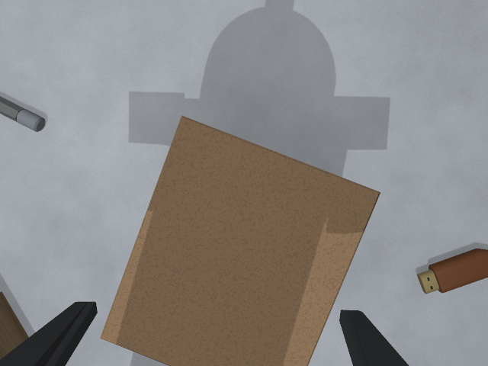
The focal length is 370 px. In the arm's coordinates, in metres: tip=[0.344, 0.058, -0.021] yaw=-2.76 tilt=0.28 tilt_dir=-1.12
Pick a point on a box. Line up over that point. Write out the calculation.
Box: at (236, 255)
Going straight down, the gripper lands at: (229, 269)
Offset right in the picture ≈ 0.002 m
Offset up in the picture ≈ 0.006 m
Picture right, in the arm's axes = (cos(yaw), sin(yaw)) = (cos(-2.76), sin(-2.76)) = (-0.928, -0.372)
Picture up, in the arm's axes = (-sin(yaw), cos(yaw)) = (0.372, -0.928)
Move = offset right × picture right + offset up × picture up = 0.002 × (-0.928, -0.372) + 0.006 × (0.372, -0.928) = (0.000, -0.006) m
New position = tip + move = (0.344, 0.058) + (0.000, -0.006) = (0.344, 0.052) m
Distance to move = √(0.000² + (-0.006)²) = 0.006 m
Already lined up (within 0.02 m)? 0.006 < 0.02, so yes
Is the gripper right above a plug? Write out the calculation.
Plug: at (455, 271)
Going straight down, the gripper lands at: (229, 269)
Offset right in the picture ≈ 0.123 m
Offset up in the picture ≈ -0.016 m
Picture right, in the arm's axes = (cos(yaw), sin(yaw)) = (cos(-2.76), sin(-2.76)) = (-0.928, -0.372)
Picture up, in the arm's axes = (-sin(yaw), cos(yaw)) = (0.372, -0.928)
Move = offset right × picture right + offset up × picture up = 0.123 × (-0.928, -0.372) + (-0.016) × (0.372, -0.928) = (-0.120, -0.031) m
New position = tip + move = (0.344, 0.058) + (-0.120, -0.031) = (0.224, 0.027) m
Distance to move = √((-0.120)² + (-0.031)²) = 0.124 m
Lined up (within 0.02 m)? 0.124 ≥ 0.02, so no
